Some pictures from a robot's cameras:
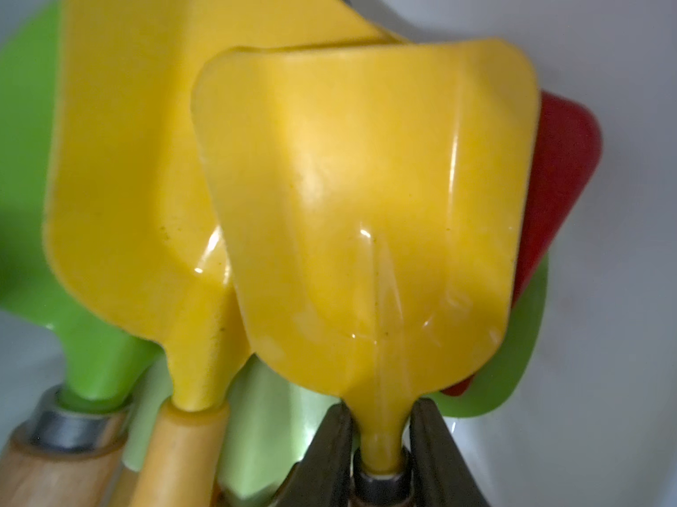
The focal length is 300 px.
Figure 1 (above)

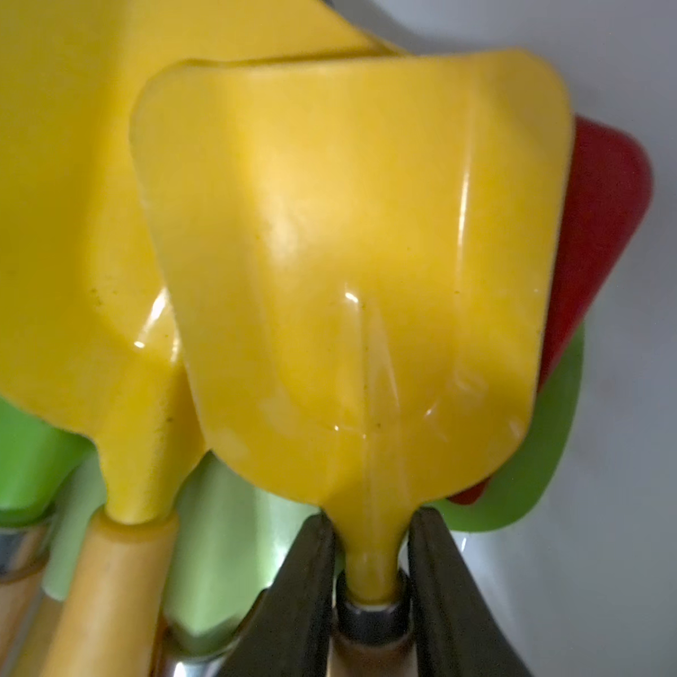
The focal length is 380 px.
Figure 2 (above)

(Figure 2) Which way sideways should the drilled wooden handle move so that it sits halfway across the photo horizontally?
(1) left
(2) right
2
